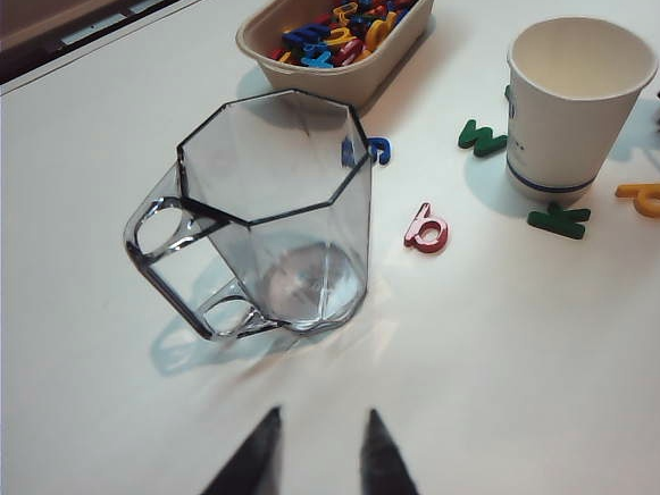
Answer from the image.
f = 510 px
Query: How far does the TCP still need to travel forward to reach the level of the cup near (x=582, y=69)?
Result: 24 cm
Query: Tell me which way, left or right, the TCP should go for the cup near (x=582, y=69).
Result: right
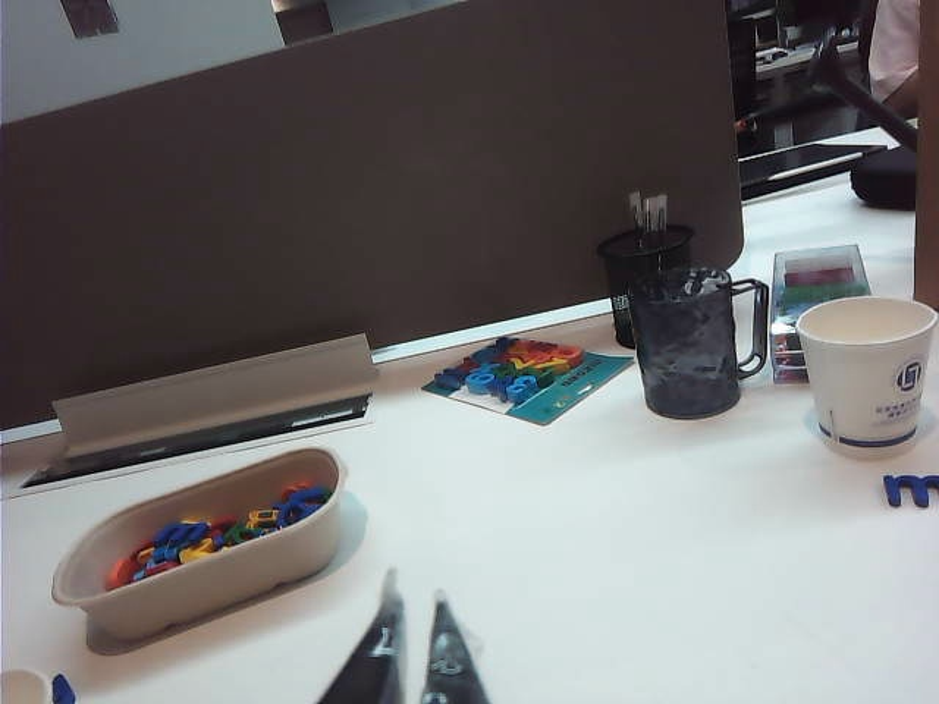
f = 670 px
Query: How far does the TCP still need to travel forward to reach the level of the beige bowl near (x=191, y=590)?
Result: 21 cm
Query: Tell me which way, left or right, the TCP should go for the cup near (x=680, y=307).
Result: right
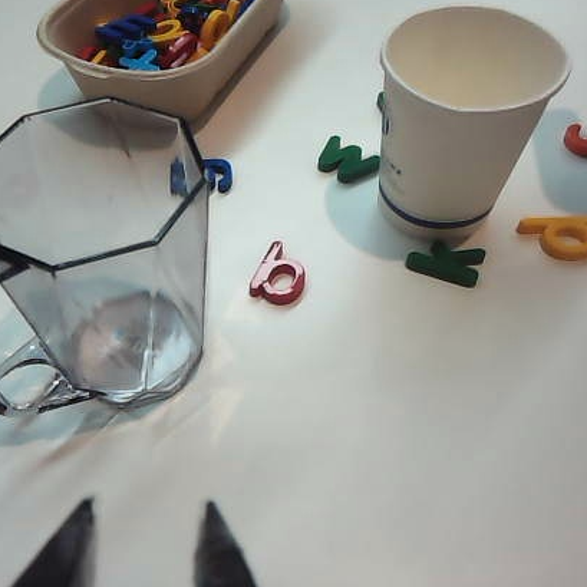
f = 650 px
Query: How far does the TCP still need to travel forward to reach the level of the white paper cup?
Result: 24 cm
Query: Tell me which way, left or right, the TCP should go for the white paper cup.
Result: right
